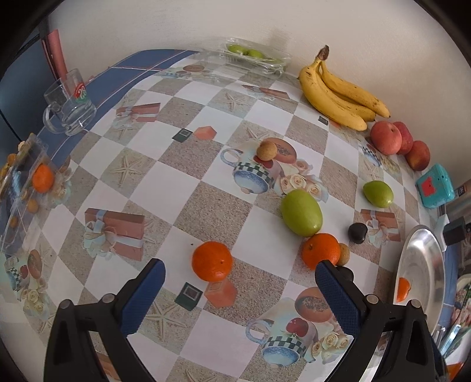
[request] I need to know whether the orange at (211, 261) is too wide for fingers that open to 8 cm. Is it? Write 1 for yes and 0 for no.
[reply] 0
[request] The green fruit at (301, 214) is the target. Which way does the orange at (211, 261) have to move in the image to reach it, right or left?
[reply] right
